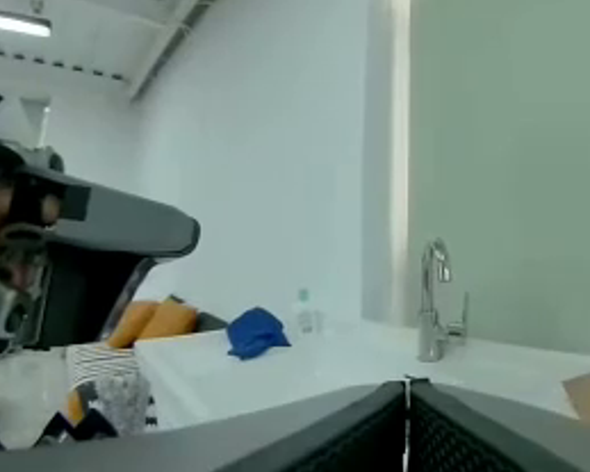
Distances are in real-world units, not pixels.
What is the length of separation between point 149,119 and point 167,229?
3754 mm

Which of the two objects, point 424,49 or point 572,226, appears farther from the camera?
point 424,49

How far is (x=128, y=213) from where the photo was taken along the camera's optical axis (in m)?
0.195

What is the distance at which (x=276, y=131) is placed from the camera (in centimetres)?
132.8

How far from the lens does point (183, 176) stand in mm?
2278

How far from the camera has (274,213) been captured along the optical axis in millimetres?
1303

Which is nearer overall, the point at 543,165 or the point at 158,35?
the point at 543,165

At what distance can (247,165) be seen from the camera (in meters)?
1.515

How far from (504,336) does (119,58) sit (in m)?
4.555

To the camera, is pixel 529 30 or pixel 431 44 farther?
pixel 431 44

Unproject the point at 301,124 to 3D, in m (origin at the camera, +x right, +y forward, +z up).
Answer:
(0.013, 1.188, 0.392)

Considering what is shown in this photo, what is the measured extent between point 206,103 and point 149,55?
1.987 m

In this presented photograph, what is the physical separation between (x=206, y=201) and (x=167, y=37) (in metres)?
1.991

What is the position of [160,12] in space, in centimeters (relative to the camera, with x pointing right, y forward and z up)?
(-125.2, 266.6, 183.8)

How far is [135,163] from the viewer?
12.791 ft

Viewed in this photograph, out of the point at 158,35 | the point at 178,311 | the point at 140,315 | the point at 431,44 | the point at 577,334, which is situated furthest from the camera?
the point at 158,35

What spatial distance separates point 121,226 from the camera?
0.631 feet

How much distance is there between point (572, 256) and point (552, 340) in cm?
21.4

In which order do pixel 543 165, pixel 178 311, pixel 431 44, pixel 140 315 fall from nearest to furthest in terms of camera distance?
pixel 543 165 → pixel 431 44 → pixel 178 311 → pixel 140 315

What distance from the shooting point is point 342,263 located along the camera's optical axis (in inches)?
38.71

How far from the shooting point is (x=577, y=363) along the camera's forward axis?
0.433 metres

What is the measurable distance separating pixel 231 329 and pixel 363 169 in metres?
0.545

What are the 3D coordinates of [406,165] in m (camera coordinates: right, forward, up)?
(0.342, 1.010, 0.223)
